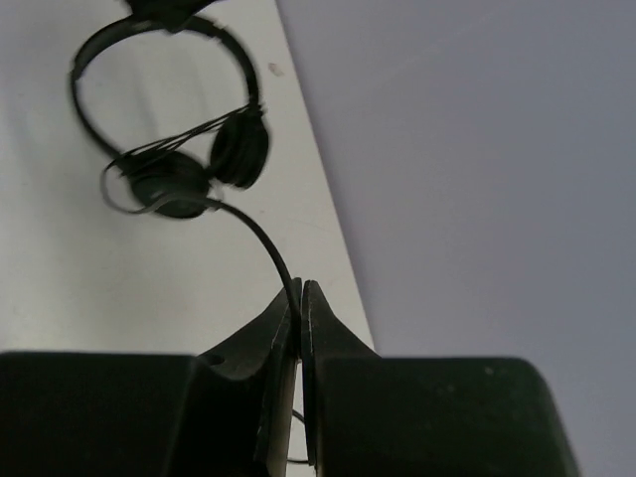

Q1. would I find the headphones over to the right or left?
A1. left

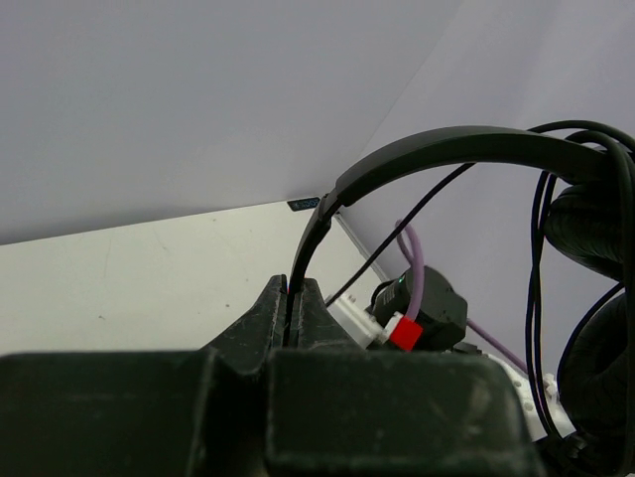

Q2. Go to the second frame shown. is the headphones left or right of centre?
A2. right

